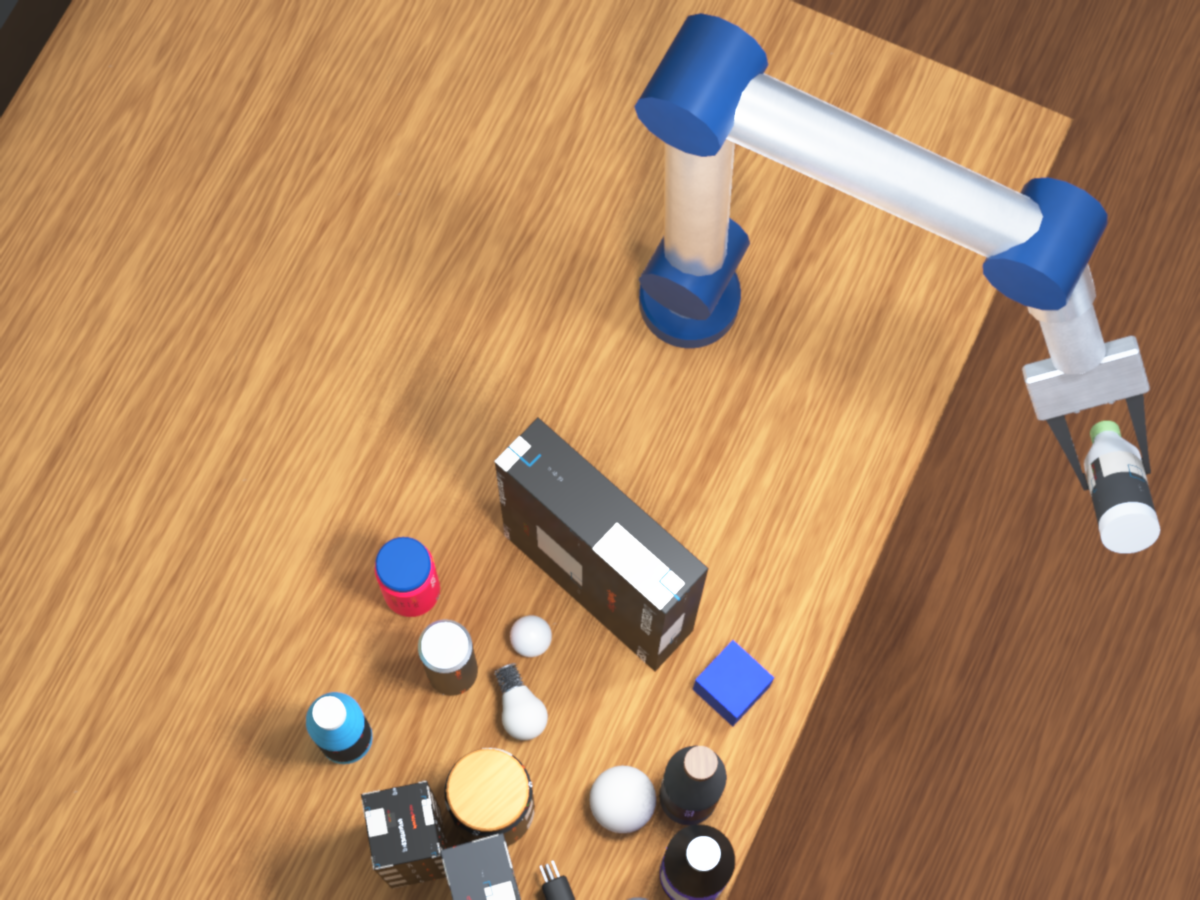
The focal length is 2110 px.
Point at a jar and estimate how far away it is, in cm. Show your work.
Position in the image: (490, 796)
Edge pixels: (444, 790), (533, 801)
Size in pixels = sqrt((533 - 444)^2 + (801 - 790)^2) = 90 px
True size ≈ 8.6 cm
Distance = focal length * true size / size in pixels = 2110 * 8.6 / 90 = 201.6 cm
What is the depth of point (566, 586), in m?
2.19
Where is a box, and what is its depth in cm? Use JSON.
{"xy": [598, 544], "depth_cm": 193.8}
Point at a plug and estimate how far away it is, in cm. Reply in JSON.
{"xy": [556, 886], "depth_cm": 208.6}
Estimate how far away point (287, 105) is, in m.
2.37
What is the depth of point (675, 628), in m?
2.06
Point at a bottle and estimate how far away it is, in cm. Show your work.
Position in the image: (692, 785)
Edge pixels: (665, 771), (719, 798)
Size in pixels = sqrt((719 - 665)^2 + (798 - 771)^2) = 60 px
True size ≈ 5.7 cm
Distance = focal length * true size / size in pixels = 2110 * 5.7 / 60 = 200.4 cm
